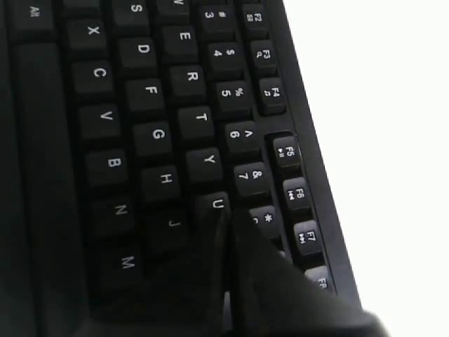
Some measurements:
[request] By how much should the gripper move forward to bring its tips level with the keyboard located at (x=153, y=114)?
[reply] About 0.041 m.
[request] What lateral offset do the fingertips have to make up to be aligned with the keyboard?
[reply] 0.031 m to the left.
